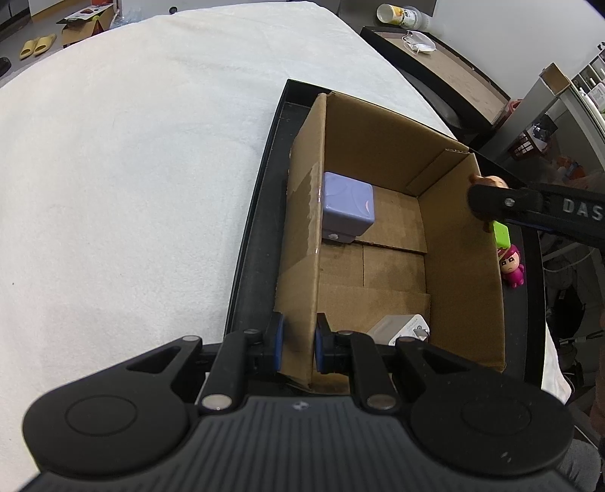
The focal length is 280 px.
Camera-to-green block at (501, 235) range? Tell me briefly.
The green block at (501, 235) sits about 10.2 inches away.
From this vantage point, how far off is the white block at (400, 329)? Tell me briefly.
Approximately 7.1 inches.
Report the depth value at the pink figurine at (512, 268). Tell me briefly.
The pink figurine at (512, 268) sits about 10.8 inches away.
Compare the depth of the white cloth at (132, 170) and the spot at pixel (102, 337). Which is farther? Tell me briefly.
My answer is the white cloth at (132, 170).
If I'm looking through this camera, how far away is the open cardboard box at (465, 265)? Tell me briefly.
It's roughly 7.7 inches from the lens.
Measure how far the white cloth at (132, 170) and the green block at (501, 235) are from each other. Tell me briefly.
It comes to 15.4 inches.
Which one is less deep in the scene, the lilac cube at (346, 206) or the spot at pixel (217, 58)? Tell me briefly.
The lilac cube at (346, 206) is nearer.
